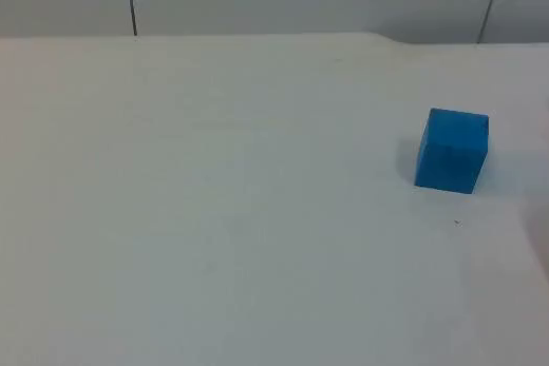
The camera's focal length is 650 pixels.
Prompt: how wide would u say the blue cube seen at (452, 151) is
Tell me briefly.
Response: About 5.2 centimeters.

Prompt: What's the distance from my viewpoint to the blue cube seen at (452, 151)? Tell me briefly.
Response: That's 54.2 centimeters.

